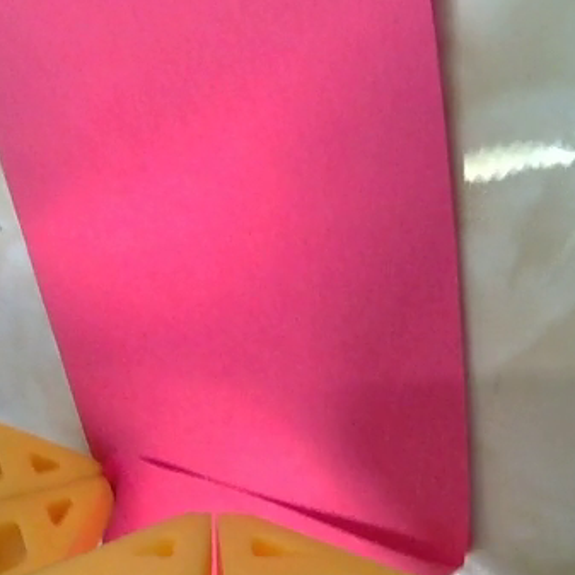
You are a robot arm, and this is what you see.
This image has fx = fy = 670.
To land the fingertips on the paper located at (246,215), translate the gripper 0.5 centimetres right, 3.8 centimetres up and 2.9 centimetres forward.
